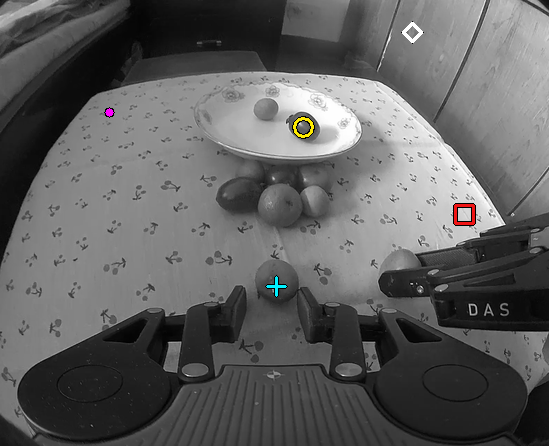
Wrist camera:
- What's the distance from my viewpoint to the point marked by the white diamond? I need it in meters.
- 0.696 m
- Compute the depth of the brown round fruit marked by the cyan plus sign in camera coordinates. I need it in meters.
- 0.157 m
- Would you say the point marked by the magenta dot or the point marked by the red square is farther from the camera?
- The point marked by the magenta dot
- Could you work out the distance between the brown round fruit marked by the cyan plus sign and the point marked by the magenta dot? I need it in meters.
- 0.346 m
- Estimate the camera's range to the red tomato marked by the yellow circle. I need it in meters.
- 0.262 m
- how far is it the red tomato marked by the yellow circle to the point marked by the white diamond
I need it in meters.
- 0.921 m
